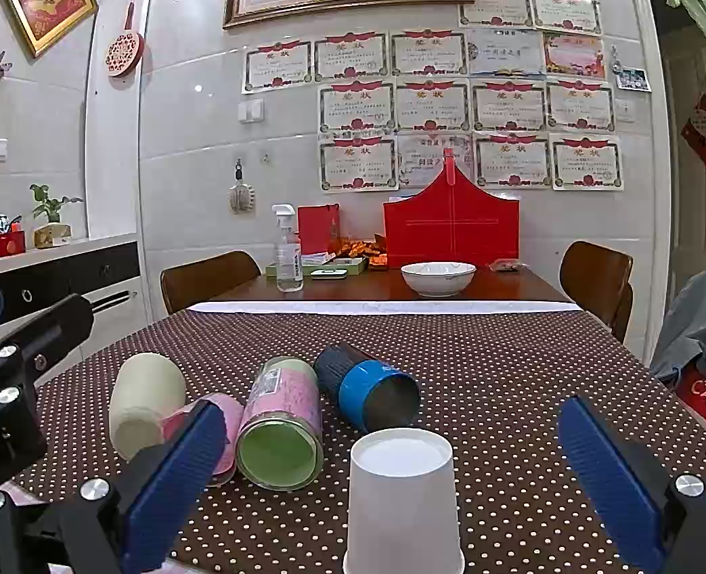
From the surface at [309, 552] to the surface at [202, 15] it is 1.899 m.
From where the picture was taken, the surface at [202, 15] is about 1.437 m away.
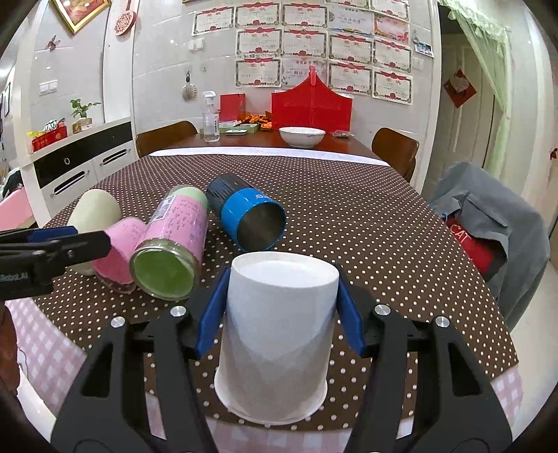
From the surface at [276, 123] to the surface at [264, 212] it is 0.939 m.
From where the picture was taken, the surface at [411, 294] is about 0.192 m away.
